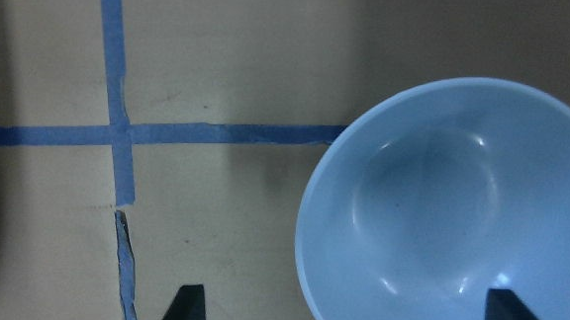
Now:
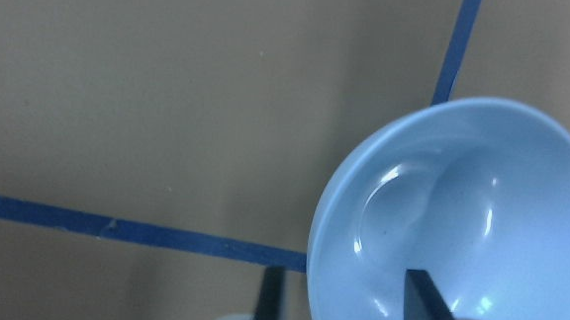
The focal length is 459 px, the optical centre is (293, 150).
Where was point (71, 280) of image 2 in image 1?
out of view
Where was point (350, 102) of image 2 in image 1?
out of view
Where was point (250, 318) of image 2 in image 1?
on the gripper
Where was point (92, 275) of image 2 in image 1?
out of view
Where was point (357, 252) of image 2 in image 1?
moved
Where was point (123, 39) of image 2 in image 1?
out of view
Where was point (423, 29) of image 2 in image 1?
out of view
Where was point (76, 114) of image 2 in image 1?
out of view
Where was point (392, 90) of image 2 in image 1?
out of view
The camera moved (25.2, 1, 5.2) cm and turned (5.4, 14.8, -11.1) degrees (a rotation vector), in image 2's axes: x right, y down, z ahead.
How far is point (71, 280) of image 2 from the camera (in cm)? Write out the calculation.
In image 1: out of view, so can't triangulate
Depth by eye ≈ 22.7 cm
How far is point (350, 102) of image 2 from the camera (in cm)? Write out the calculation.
In image 1: out of view, so can't triangulate
Depth by eye ≈ 24.8 cm
